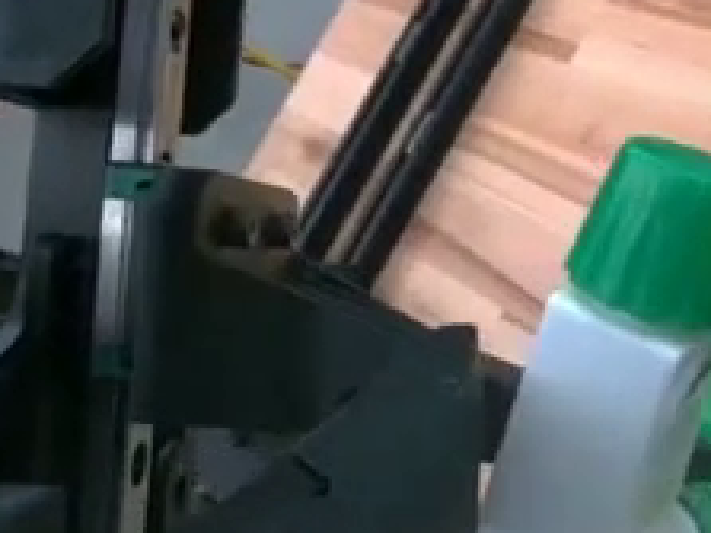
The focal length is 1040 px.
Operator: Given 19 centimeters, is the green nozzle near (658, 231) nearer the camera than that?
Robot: Yes.
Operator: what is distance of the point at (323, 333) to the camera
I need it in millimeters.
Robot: The depth is 134 millimeters.
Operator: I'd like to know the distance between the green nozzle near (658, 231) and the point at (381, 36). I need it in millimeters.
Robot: roughly 636 millimeters
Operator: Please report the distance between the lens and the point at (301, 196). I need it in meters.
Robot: The point at (301, 196) sits about 0.703 meters away.
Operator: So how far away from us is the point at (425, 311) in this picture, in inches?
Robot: Its depth is about 23.2 inches.
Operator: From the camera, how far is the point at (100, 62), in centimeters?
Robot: Maybe 13.5 centimeters.
